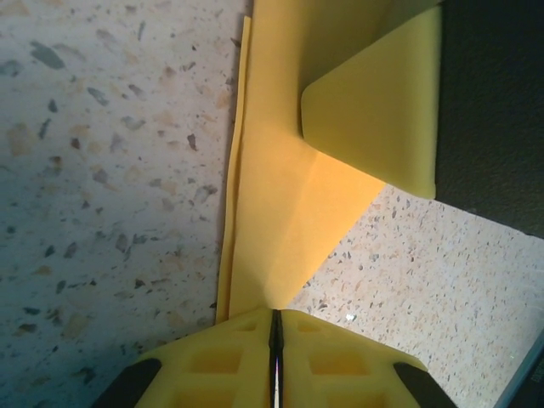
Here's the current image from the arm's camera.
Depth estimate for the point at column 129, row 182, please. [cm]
Approximately 6.7 cm
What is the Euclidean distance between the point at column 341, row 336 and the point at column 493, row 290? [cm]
Approximately 19.0 cm
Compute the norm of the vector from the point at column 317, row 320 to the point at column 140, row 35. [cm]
Approximately 7.4 cm
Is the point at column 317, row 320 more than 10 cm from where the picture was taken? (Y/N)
N
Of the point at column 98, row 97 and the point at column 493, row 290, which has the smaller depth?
The point at column 98, row 97
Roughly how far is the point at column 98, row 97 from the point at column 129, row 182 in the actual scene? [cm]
Approximately 1.7 cm
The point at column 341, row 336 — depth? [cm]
Approximately 7.3 cm
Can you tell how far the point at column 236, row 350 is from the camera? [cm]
Approximately 6.9 cm
